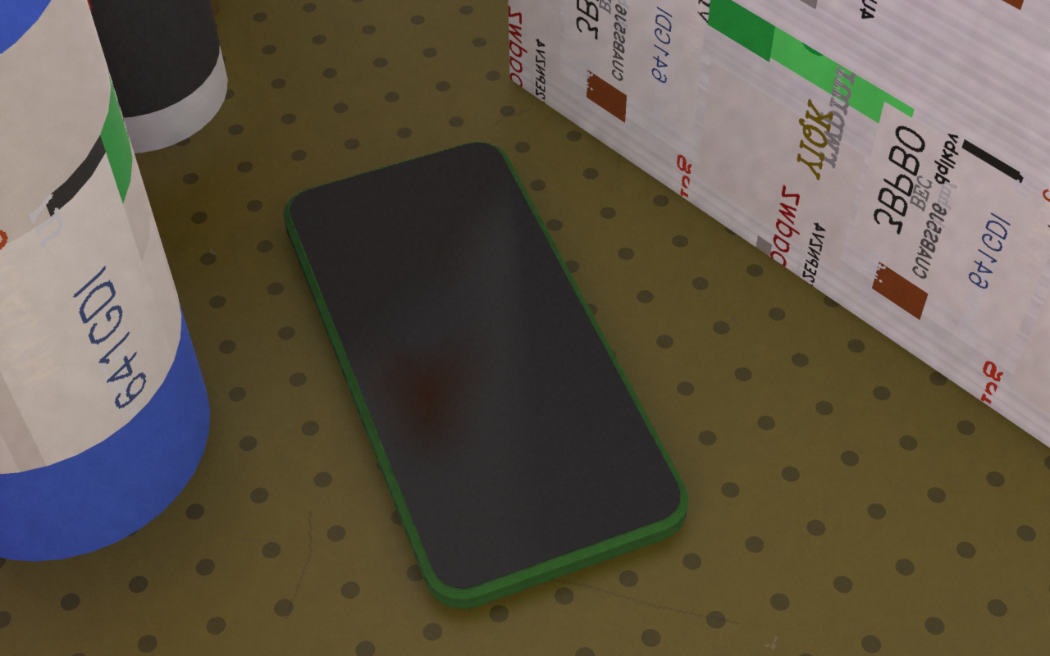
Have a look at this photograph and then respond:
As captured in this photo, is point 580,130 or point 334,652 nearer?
point 334,652

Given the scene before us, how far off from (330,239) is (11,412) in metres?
0.122

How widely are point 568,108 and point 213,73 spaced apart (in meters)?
0.108

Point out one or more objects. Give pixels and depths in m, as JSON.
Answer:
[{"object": "phone", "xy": [481, 375], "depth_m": 0.391}]

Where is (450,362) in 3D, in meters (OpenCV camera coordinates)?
(-0.020, 0.009, 0.394)

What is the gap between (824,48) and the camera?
359mm

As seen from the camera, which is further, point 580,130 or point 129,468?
point 580,130

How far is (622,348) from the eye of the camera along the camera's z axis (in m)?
0.406

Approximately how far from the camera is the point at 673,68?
406 mm

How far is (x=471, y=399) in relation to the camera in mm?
386

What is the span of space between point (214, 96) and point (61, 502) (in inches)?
6.15

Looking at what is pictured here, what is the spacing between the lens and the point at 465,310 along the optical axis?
0.404 m

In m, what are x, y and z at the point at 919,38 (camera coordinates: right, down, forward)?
(0.088, -0.065, 0.335)

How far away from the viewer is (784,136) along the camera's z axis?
0.389 metres

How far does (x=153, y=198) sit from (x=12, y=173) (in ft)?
0.548

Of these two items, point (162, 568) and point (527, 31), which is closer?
point (162, 568)

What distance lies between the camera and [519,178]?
17.17 inches

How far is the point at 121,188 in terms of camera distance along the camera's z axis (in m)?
0.311
